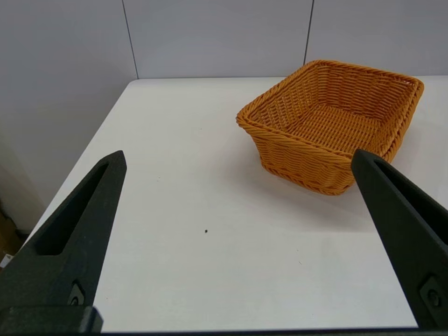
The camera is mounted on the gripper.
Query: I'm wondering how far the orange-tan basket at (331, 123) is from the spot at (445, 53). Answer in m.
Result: around 0.407 m
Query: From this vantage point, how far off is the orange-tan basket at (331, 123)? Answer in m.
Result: around 0.538 m
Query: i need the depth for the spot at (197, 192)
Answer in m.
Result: around 0.423 m
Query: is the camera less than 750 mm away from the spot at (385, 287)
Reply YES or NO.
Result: YES
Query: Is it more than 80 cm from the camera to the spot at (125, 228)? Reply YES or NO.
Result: NO
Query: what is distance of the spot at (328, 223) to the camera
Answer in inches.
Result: around 14.8 in
